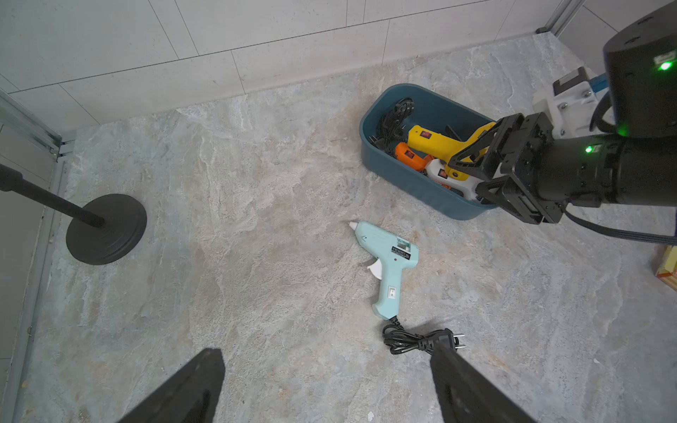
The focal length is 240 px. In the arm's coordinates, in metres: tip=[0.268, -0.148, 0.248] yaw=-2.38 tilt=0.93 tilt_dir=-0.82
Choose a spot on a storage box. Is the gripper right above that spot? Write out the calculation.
Storage box: at (410, 190)
Where the gripper would land: (326, 350)
Gap right in the picture ~ 0.137 m
Gap up in the picture ~ 0.218 m
Picture right, in the arm's axes = (cos(yaw), sin(yaw)) = (cos(-2.38), sin(-2.38)) = (-0.724, -0.690)
Picture up, in the arm's axes = (-sin(yaw), cos(yaw)) = (0.690, -0.724)
Move = gap right * picture right + gap up * picture up = 0.137 * (-0.724, -0.690) + 0.218 * (0.690, -0.724) = (0.051, -0.252) m
New position = tip + move = (0.268, -0.148) + (0.051, -0.252) = (0.319, -0.400) m
Distance to move = sqrt(0.051**2 + (-0.252)**2) = 0.257 m
Lined up (within 0.02 m)? 0.257 >= 0.02, so no
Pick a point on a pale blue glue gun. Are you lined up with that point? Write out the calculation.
Pale blue glue gun: at (390, 256)
Where the gripper would land: (326, 350)
Gap right in the picture ~ 0.090 m
Gap up in the picture ~ 0.110 m
Picture right, in the arm's axes = (cos(yaw), sin(yaw)) = (cos(-2.38), sin(-2.38)) = (-0.724, -0.690)
Picture up, in the arm's axes = (-sin(yaw), cos(yaw)) = (0.690, -0.724)
Move = gap right * picture right + gap up * picture up = 0.090 * (-0.724, -0.690) + 0.110 * (0.690, -0.724) = (0.011, -0.142) m
New position = tip + move = (0.268, -0.148) + (0.011, -0.142) = (0.279, -0.290) m
Distance to move = sqrt(0.011**2 + (-0.142)**2) = 0.142 m
Lined up (within 0.02 m)? 0.142 >= 0.02, so no
